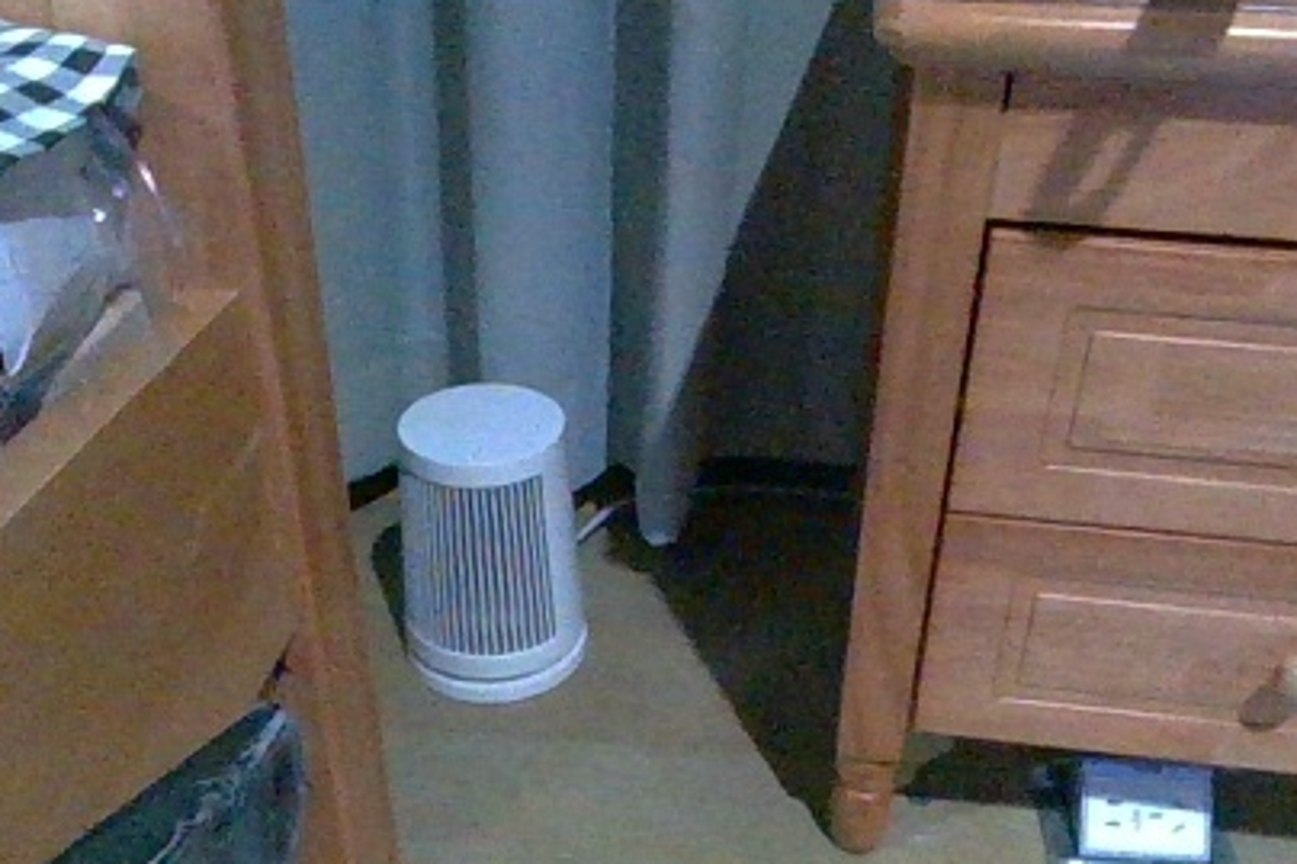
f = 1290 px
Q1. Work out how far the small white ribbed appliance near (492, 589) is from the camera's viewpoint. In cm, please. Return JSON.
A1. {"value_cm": 83.9}

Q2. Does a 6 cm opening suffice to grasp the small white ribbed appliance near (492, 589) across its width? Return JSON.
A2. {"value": false}

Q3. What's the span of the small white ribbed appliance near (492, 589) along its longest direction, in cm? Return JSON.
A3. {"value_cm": 21.2}

